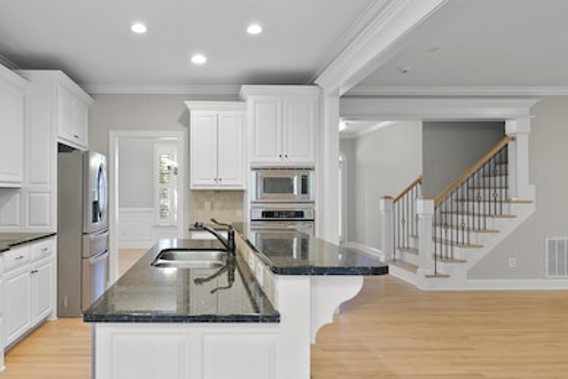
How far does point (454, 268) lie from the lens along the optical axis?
249 inches

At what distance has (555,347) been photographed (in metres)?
4.09

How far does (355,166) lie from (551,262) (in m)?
4.64

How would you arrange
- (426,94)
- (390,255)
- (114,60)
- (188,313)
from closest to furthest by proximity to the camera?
(188,313)
(114,60)
(426,94)
(390,255)

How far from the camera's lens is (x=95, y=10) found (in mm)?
3047

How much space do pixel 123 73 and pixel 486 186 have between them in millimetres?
5555

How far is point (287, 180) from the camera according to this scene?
490 cm

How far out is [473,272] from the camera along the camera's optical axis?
21.0 feet

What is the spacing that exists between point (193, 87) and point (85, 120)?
1364 millimetres

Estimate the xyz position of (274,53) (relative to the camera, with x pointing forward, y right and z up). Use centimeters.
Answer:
(424, -11, 131)

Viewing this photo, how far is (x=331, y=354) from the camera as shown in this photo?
361 centimetres

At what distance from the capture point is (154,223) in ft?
30.1

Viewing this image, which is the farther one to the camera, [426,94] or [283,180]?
[426,94]

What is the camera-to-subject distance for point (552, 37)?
4292mm

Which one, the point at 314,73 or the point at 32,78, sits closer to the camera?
the point at 32,78

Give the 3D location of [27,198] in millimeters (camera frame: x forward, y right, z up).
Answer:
(3894, -2480, -86)

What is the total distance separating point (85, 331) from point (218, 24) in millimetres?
2925

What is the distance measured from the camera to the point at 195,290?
1.71 m

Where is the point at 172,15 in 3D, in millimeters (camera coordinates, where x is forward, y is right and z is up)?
(3215, -854, 1319)

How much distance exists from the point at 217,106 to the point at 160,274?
3.40 metres

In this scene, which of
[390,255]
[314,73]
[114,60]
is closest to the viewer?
[114,60]

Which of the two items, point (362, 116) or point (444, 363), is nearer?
point (444, 363)

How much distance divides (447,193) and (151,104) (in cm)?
446
